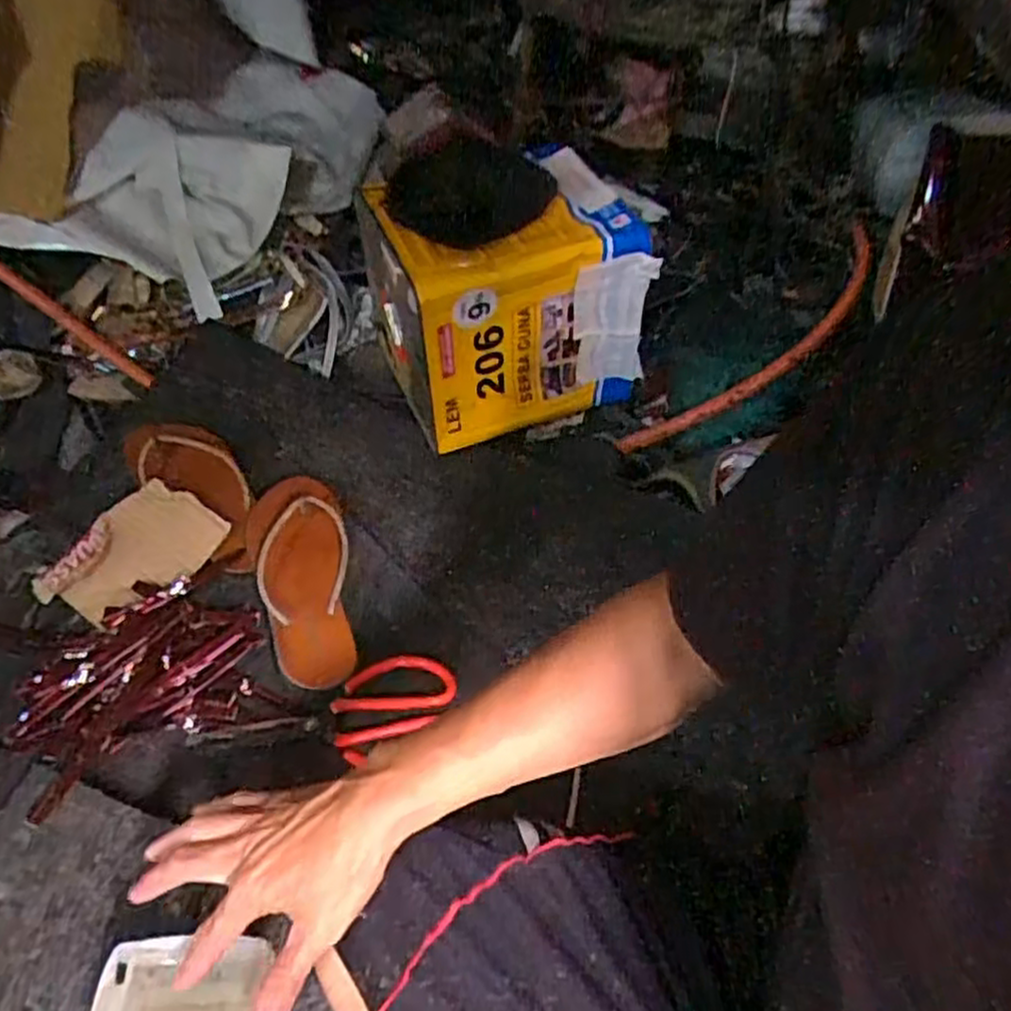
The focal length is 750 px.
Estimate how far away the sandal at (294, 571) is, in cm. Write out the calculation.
Endpoints: (281, 480), (334, 688)
Real size ≈ 21.0 cm
Apparent size = √((334 − 281)² + (688 − 480)²) = 215 px
Distance from the camera = focal length × real size / apparent size = 750 × 21.0 / 215 = 73.3 cm
